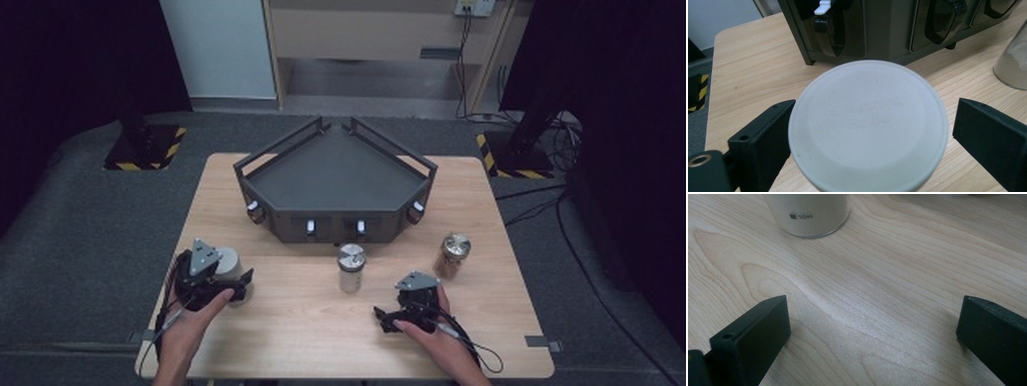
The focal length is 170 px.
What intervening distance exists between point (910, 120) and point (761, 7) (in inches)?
63.20

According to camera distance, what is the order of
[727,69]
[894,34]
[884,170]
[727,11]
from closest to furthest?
[884,170] < [894,34] < [727,69] < [727,11]

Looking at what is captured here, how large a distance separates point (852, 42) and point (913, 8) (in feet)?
0.27

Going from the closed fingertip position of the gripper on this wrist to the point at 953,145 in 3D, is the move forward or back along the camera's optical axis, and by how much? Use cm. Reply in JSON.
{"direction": "forward", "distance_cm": 7.1}

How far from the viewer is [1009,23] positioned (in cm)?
29.3

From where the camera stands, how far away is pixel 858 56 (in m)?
0.24

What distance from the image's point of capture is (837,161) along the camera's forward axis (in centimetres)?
6.9

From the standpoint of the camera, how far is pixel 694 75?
1208 mm

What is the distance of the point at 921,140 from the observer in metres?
0.07

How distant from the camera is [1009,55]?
0.21 m

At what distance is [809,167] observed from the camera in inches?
2.64

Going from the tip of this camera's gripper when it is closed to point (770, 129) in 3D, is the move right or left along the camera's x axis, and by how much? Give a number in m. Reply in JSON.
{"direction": "left", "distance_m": 0.045}

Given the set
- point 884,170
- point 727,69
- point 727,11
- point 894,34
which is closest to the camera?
point 884,170

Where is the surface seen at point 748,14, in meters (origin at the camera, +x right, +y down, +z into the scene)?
(-0.825, -0.615, 1.299)

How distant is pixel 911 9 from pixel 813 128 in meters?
0.18

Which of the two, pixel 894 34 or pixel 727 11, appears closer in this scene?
pixel 894 34

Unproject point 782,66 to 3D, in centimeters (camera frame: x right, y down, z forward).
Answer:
(-13.1, -5.2, 30.3)

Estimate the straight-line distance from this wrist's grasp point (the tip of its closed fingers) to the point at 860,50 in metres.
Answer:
0.14

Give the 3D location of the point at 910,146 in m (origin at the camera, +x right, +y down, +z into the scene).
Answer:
(0.022, 0.020, 0.070)

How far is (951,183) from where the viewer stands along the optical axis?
6.29 inches

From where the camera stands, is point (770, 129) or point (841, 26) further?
point (841, 26)

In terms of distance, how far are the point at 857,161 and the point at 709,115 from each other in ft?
0.93

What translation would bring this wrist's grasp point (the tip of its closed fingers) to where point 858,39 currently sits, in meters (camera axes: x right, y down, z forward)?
(-0.008, -0.079, 0.103)

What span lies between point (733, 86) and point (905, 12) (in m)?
0.29

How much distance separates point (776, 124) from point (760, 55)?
0.32 metres

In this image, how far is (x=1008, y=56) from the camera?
0.21m

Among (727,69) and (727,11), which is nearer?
(727,69)
